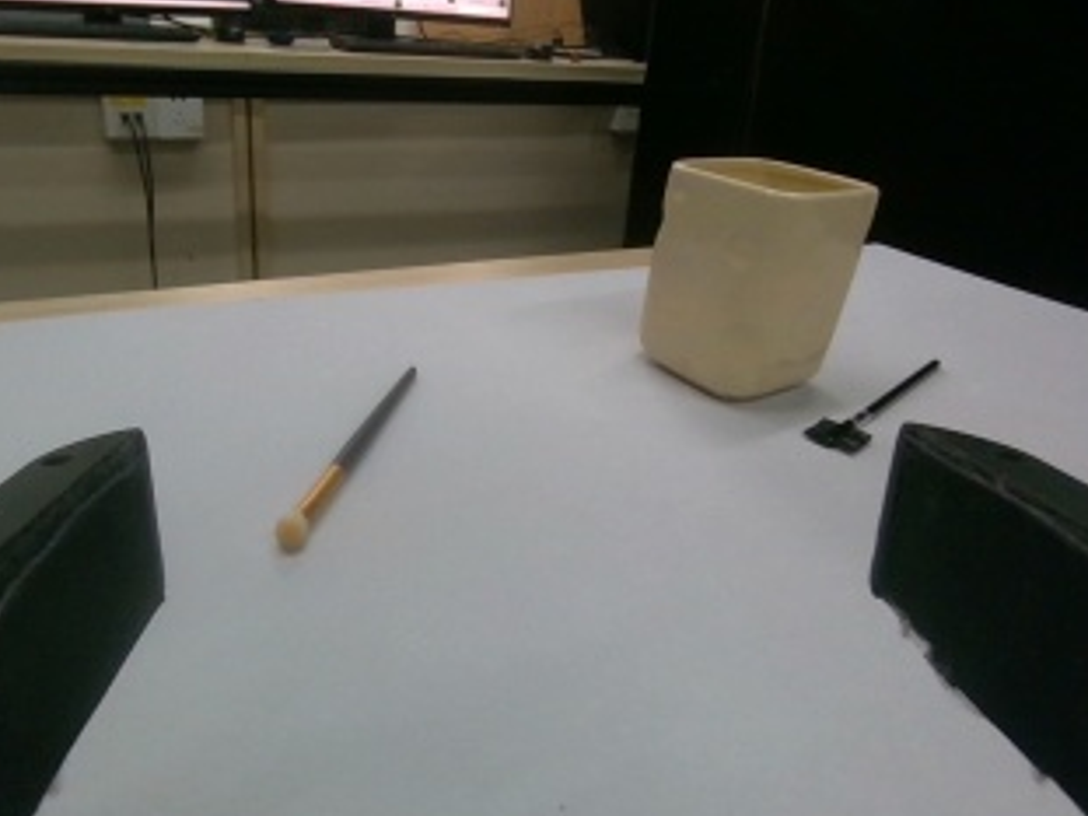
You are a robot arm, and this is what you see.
Suppose you tipped the photo onto its side so its top edge faced right. Which of the dark pencil at <295, 527> or the cup at <764, 232> would sit nearer the left edge? the dark pencil
Seen from the camera, which direction should I sweep my arm to get from the dark pencil at <295, 527> over to the cup at <764, 232>: right or left? right
Scanning the image like a line of English text, which would you come to first, the cup at <764, 232> or the dark pencil at <295, 527>? the dark pencil
If y increases upward from the bottom of the image, is the y of the cup at <764, 232> minus the y of the dark pencil at <295, 527> negative or positive? positive
